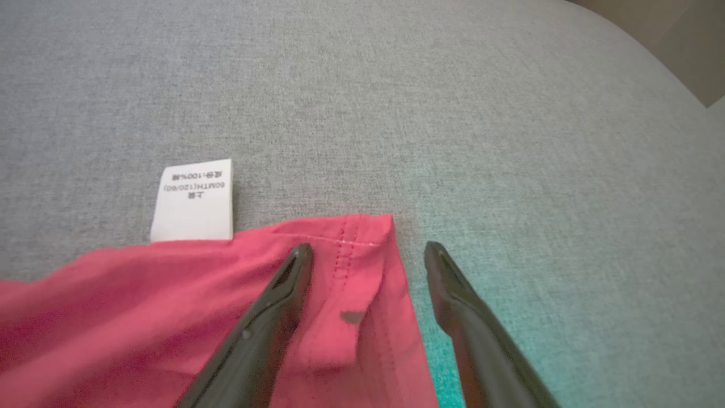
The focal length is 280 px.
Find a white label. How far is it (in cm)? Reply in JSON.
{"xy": [192, 214], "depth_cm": 10.2}
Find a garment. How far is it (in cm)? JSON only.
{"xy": [114, 327], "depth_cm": 8.2}
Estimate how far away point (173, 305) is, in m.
0.086
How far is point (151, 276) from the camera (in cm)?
8.9
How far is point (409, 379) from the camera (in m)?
0.090
